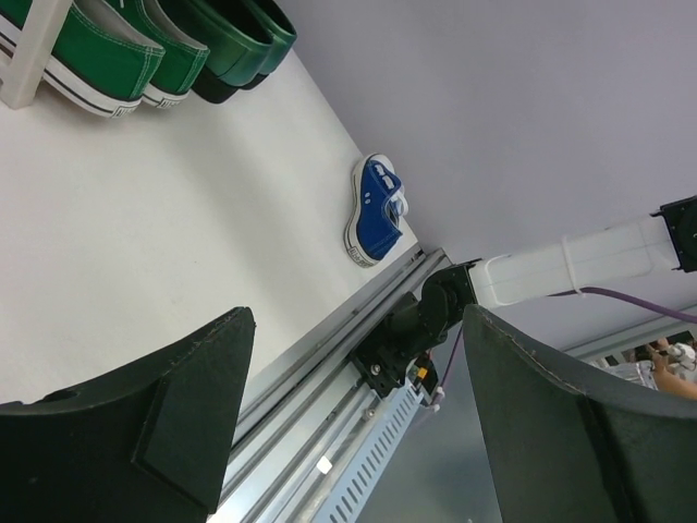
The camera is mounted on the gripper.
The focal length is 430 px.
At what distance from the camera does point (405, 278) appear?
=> Close to 714 millimetres.
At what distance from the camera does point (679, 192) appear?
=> Close to 647 millimetres.
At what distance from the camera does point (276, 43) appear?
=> Close to 519 millimetres.
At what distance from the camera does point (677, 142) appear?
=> Close to 627 millimetres.
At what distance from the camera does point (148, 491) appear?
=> Close to 78 millimetres.
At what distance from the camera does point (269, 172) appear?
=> Close to 563 millimetres.
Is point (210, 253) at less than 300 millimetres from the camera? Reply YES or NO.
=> NO
